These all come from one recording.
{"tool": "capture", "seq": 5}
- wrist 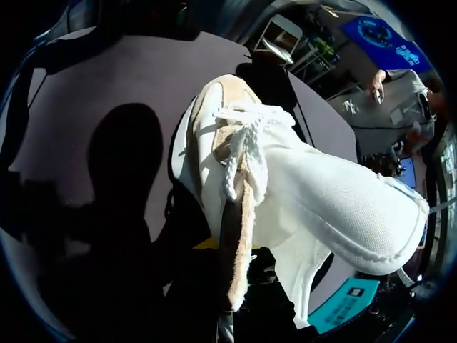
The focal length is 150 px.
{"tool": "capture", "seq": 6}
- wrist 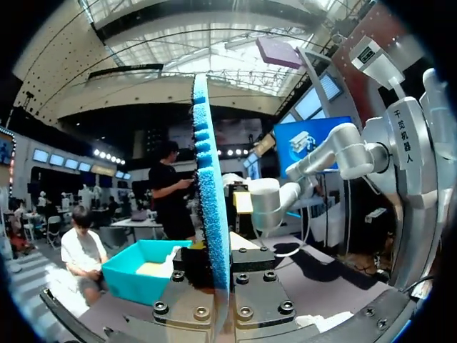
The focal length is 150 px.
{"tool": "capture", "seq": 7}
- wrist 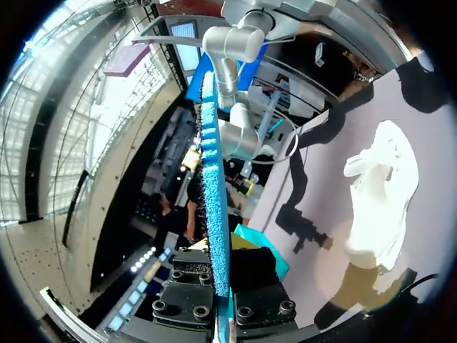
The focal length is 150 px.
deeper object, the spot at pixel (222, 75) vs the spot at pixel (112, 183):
spot at pixel (112, 183)
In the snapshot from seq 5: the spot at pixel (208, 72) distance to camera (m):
0.199
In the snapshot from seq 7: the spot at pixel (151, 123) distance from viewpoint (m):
5.057
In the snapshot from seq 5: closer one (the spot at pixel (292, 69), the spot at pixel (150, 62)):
spot at pixel (150, 62)
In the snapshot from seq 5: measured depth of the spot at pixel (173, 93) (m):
0.167
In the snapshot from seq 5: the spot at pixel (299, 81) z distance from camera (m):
0.345
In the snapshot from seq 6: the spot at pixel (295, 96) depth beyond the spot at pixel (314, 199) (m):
1.925
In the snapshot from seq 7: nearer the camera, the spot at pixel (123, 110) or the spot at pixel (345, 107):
spot at pixel (345, 107)
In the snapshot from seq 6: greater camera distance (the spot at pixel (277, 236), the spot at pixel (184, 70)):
spot at pixel (184, 70)
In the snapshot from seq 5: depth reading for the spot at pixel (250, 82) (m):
0.236
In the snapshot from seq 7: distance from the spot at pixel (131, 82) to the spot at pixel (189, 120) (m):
2.883
